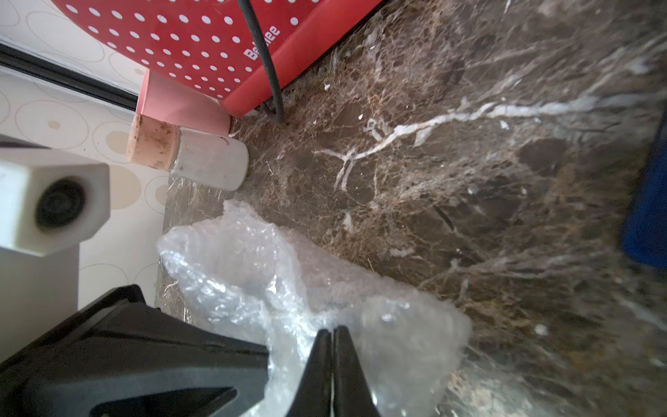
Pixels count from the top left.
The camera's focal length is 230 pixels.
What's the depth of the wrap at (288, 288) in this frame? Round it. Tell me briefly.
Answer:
Somewhere near 10 centimeters.
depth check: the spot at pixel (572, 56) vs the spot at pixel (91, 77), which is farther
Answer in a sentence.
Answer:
That would be the spot at pixel (91, 77).
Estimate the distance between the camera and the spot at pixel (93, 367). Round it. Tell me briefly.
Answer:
Roughly 9 centimeters from the viewpoint.
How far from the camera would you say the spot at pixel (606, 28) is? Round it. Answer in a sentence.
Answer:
It's about 10 centimeters away.
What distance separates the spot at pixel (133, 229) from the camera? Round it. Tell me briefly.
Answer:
Maybe 58 centimeters.
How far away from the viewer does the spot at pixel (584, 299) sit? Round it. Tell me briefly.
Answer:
Approximately 9 centimeters.
